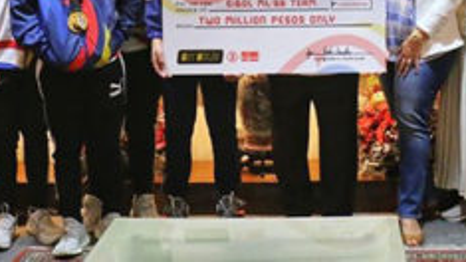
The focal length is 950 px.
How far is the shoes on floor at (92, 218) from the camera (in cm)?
398.8
